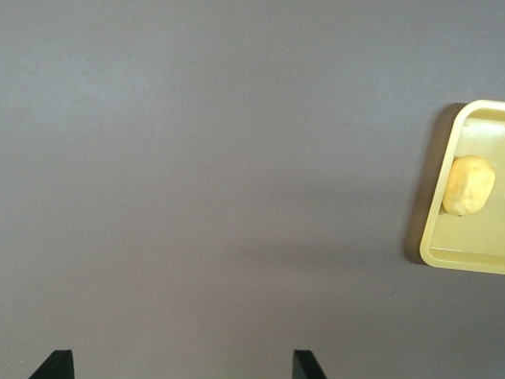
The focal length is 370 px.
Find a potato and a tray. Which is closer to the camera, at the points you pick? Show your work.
Potato: pixel (470, 186), depth ≈ 56.4 cm
Tray: pixel (472, 251), depth ≈ 62.4 cm
Comparison: 56.4 < 62.4
Closer: potato
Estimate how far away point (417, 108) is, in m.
0.568
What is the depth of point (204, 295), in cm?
66.1
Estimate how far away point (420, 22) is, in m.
0.537
